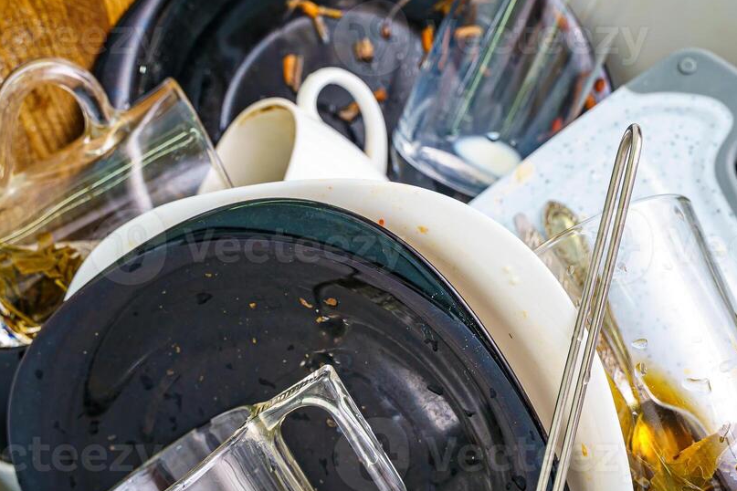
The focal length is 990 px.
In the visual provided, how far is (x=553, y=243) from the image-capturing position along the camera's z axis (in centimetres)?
45

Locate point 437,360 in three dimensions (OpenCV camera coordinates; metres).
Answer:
(0.03, 0.05, 0.42)

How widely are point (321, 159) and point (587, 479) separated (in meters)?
0.21

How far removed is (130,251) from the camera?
18.6 inches

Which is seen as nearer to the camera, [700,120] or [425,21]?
[700,120]

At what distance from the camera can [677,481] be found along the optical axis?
42 centimetres

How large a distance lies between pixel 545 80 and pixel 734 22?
128 millimetres

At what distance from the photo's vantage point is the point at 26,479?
51 cm

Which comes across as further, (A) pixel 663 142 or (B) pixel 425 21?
(B) pixel 425 21

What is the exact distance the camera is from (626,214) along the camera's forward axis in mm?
432

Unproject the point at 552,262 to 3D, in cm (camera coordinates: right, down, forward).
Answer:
(9, 1, 46)

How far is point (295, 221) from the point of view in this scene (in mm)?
415

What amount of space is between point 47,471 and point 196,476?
0.49 ft

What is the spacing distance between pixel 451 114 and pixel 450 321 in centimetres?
30

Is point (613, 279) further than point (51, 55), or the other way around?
point (51, 55)

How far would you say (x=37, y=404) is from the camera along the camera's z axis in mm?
497

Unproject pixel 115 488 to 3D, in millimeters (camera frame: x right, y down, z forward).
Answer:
(-108, 104, 429)

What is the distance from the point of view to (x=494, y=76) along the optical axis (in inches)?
26.1

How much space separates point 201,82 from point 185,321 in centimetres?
26

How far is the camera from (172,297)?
466 mm

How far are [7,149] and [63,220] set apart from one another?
0.16ft

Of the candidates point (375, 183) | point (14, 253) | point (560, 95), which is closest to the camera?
point (375, 183)

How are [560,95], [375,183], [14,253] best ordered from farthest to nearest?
[560,95], [14,253], [375,183]
